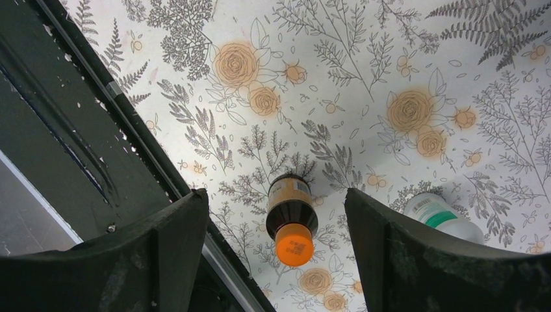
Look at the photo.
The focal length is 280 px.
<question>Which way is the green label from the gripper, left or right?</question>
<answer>right</answer>
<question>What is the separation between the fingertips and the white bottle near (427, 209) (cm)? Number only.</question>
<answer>19.4</answer>
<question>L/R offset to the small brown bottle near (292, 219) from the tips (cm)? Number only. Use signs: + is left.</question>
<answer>-1.2</answer>
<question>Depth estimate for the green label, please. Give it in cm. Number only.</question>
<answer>25.4</answer>
